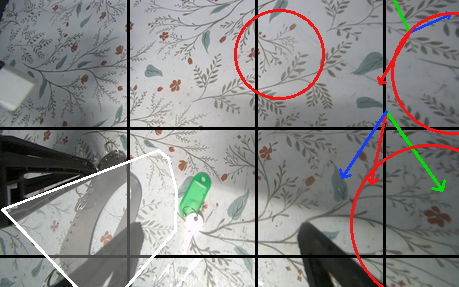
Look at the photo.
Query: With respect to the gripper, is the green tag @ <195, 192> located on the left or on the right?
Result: left
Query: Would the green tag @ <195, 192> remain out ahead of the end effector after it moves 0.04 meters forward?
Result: yep
